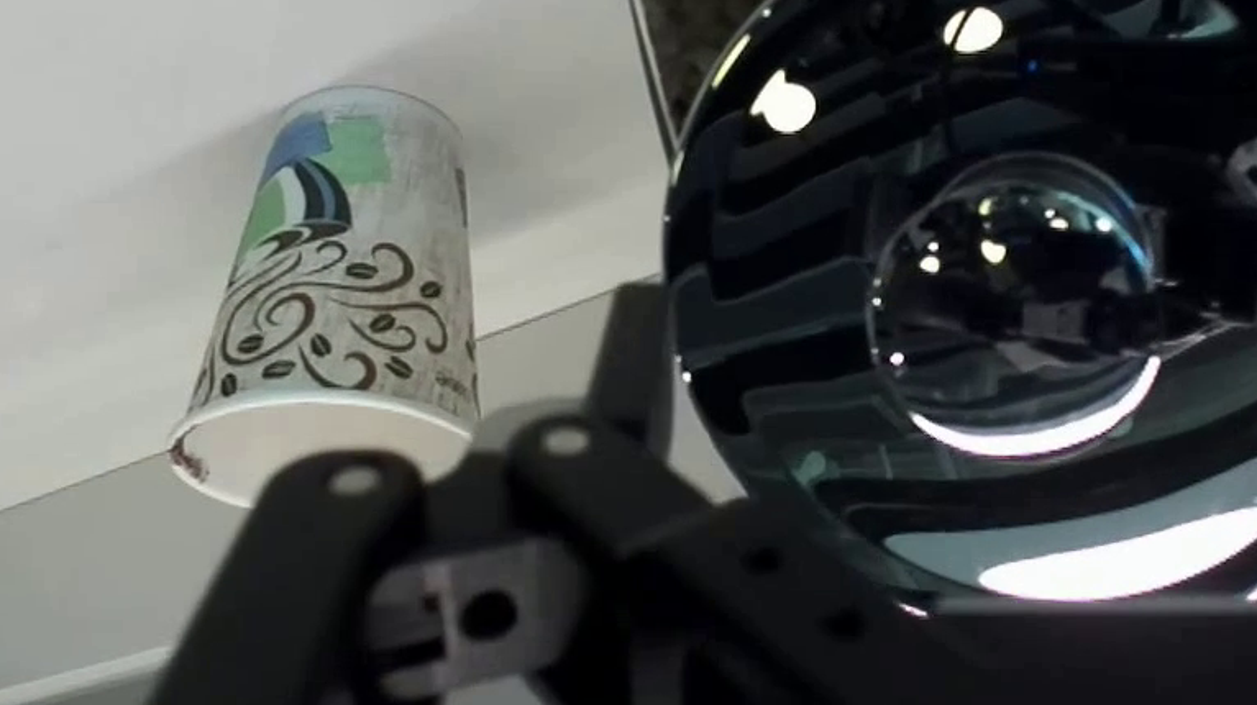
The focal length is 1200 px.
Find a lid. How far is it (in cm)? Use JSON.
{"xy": [1052, 130], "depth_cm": 19.0}
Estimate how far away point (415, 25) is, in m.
0.355
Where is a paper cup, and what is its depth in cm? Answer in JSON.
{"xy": [337, 359], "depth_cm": 31.9}
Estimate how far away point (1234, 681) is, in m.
0.088
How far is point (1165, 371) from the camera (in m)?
0.191
